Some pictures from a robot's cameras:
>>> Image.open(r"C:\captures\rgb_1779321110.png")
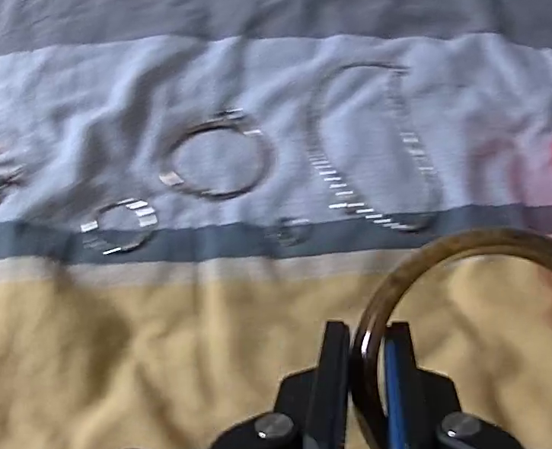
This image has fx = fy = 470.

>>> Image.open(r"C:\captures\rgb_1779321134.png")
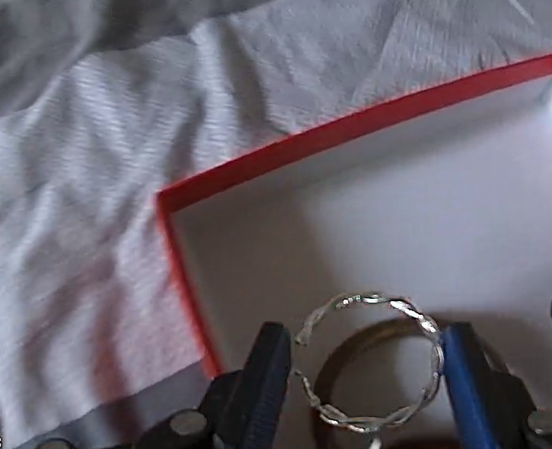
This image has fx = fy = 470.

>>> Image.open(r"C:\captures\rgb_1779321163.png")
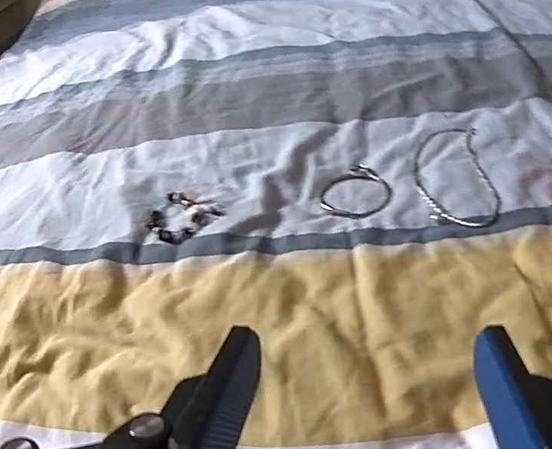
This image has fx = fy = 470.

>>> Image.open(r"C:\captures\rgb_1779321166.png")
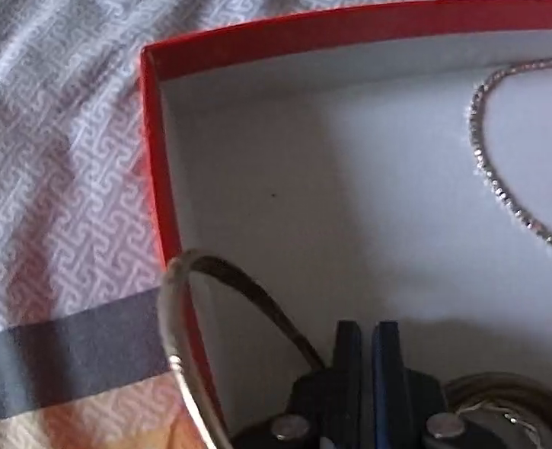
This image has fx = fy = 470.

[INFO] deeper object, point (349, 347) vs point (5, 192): point (5, 192)
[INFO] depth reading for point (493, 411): 11.8 centimetres
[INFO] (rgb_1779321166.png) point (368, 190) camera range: 14.1 centimetres
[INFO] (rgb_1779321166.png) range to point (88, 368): 12.0 centimetres
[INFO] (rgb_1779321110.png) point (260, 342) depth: 23.2 centimetres
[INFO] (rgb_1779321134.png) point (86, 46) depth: 25.5 centimetres
